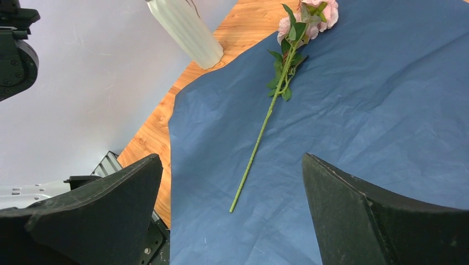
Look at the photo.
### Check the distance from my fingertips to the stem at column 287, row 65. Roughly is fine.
About 35 cm

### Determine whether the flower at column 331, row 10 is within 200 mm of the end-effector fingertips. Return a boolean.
False

